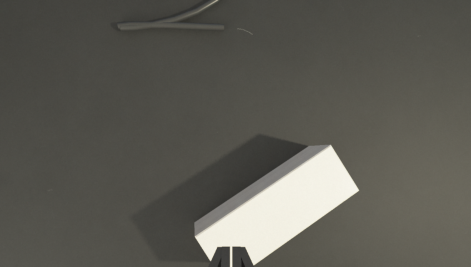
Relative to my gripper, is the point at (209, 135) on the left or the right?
left
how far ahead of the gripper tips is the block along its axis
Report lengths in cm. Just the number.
7.0
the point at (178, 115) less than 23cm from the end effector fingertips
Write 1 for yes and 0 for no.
1
